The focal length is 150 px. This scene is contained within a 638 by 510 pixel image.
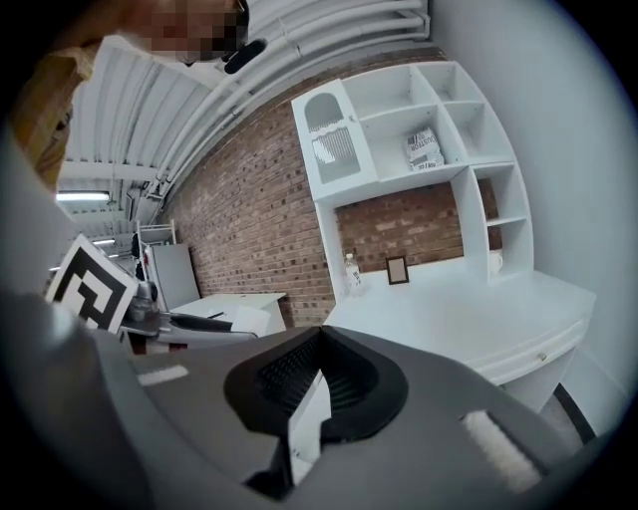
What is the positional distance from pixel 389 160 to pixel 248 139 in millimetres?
1271

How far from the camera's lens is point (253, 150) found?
1.129 m

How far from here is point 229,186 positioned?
1.284 metres

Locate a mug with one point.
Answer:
(495, 263)

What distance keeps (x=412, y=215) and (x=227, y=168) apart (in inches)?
66.70

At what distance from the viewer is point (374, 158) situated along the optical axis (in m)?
0.740

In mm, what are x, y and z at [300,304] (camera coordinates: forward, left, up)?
(1142, 171, -413)

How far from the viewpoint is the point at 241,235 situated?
4.226 ft

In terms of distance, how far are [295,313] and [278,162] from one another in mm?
1214

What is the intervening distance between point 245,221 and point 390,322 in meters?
1.315

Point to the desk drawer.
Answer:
(533,361)

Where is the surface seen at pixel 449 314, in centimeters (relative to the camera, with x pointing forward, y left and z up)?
(37.6, -40.6, -20.0)

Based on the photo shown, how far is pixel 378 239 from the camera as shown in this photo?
0.869 metres

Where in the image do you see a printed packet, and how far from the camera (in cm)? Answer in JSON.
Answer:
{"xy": [425, 148], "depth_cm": 56.7}

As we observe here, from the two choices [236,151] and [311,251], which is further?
[236,151]

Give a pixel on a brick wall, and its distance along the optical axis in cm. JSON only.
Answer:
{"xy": [258, 219], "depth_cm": 118.9}

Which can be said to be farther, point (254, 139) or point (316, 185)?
point (254, 139)

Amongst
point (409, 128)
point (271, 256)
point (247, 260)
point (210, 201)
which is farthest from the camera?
point (210, 201)

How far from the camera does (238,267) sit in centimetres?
136.1

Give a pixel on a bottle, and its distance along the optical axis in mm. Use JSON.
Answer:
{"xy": [352, 274], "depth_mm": 714}

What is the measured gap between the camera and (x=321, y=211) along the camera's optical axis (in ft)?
2.277

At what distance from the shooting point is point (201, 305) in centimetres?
117.1
